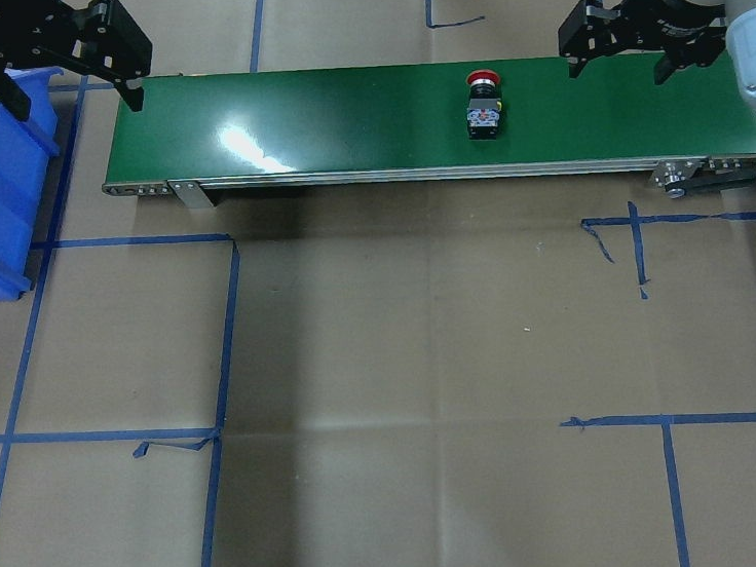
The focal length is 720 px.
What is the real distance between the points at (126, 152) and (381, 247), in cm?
32.9
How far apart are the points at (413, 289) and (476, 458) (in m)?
0.207
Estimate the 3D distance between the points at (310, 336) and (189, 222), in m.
0.223
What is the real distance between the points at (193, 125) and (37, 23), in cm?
42.6
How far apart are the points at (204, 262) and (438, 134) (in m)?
0.326
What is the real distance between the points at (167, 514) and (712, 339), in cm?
62.7
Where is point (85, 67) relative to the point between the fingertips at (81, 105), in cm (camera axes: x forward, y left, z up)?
-6.8, -3.5, 1.4
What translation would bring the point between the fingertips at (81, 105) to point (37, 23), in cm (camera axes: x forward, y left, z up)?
-11.5, -2.6, 3.1
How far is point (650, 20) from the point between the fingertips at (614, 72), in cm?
14.3
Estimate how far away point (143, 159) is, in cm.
86.7
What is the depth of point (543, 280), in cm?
84.7
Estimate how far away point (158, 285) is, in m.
0.873
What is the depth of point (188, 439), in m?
0.796
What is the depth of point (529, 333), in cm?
82.4
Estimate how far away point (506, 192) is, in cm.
90.1
